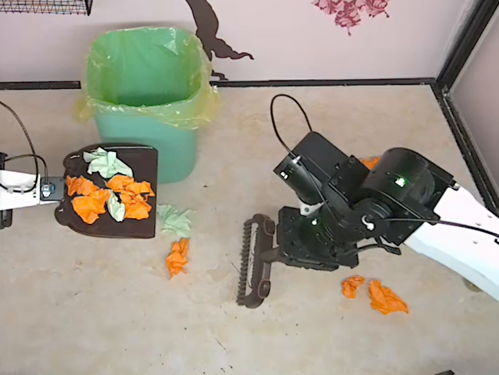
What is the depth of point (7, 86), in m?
1.26
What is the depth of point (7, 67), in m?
1.24
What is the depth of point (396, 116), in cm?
118.3
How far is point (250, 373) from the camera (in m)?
0.82
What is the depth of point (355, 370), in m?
0.83
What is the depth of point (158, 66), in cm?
103.5
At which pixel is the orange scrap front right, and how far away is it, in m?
(382, 297), 0.877 m
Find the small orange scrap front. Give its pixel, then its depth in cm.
(349, 287), 89.8 cm
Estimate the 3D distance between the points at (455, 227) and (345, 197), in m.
0.10
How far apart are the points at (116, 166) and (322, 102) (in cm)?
60.7
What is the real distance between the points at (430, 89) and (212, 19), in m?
0.57
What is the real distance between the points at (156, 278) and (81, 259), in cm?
15.0
